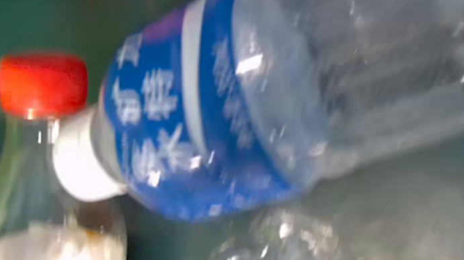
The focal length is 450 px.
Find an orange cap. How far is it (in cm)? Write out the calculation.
Location: (43, 82)
Endpoints: (43, 53), (43, 117)
Span in the image = 117 - 53 = 64 px
True span ≈ 2.2 cm
Distance from the camera = focal length × true span / span in the image = 450 × 2.2 / 64 = 15.5 cm
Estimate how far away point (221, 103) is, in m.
0.11
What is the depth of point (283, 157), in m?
0.12
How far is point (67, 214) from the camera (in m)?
0.17
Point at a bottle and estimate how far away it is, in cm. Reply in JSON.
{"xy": [399, 37], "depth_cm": 10.5}
